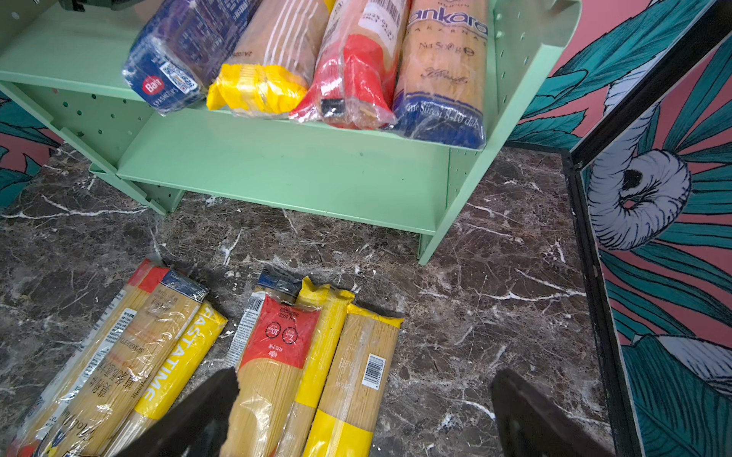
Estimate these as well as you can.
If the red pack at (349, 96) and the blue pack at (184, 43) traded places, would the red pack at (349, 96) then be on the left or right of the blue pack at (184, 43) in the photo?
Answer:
Left.
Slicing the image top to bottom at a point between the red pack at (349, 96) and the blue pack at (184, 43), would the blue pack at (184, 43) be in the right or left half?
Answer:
Left.
